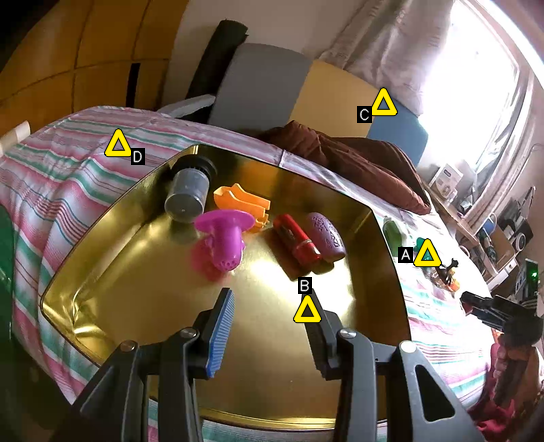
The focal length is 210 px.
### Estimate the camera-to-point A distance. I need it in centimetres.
35.3

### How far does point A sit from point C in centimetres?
85.5

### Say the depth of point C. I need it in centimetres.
76.4

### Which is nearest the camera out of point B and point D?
point B

